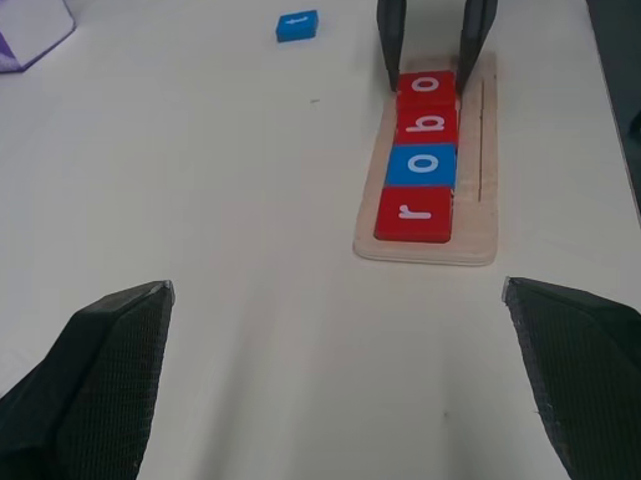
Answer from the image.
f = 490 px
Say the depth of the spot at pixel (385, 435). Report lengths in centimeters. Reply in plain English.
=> The distance from the camera to the spot at pixel (385, 435) is 15.2 centimeters.
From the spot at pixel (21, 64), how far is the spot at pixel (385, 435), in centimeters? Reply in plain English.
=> distance from the spot at pixel (21, 64) to the spot at pixel (385, 435) is roughly 42.5 centimeters
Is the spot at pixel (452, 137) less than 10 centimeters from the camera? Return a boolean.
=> false
